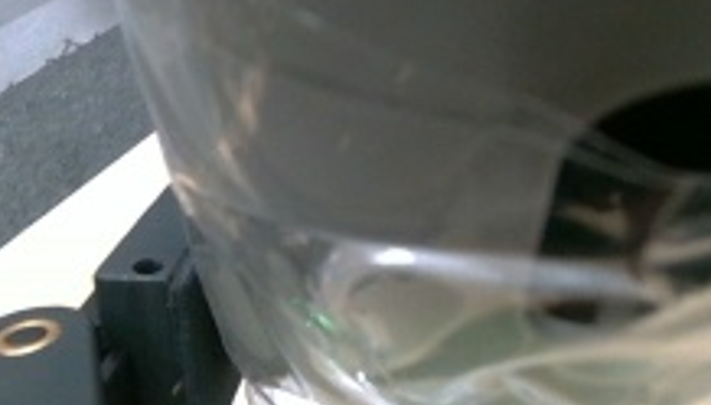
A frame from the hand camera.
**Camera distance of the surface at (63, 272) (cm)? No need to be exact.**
Close to 35cm.

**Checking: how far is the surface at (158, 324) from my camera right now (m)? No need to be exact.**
Approximately 0.08m.

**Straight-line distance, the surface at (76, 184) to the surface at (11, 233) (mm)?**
Looks like 125mm.

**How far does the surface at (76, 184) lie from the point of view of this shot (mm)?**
The depth is 1206mm.

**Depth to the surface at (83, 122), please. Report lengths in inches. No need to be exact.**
It's roughly 51in from the lens.

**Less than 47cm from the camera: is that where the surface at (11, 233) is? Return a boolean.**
False

